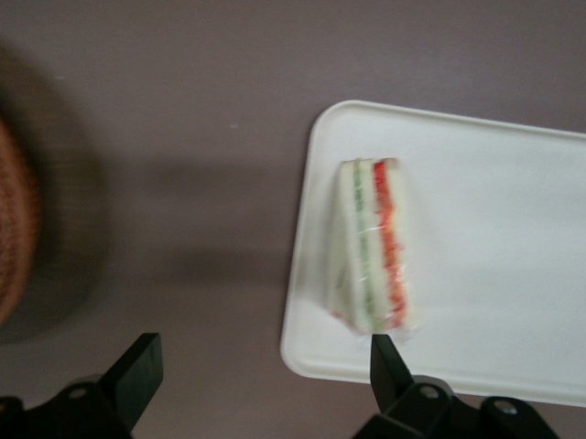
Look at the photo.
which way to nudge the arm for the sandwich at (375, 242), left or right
The answer is right.
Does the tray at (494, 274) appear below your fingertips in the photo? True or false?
False.
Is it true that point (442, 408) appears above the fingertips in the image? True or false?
False.
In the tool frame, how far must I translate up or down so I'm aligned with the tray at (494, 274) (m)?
It's 0.03 meters down in the gripper's frame.
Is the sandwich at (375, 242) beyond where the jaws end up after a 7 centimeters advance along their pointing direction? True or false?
True
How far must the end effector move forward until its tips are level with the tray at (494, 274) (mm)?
176 millimeters.
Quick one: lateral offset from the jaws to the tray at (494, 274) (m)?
Roughly 0.21 meters to the right.
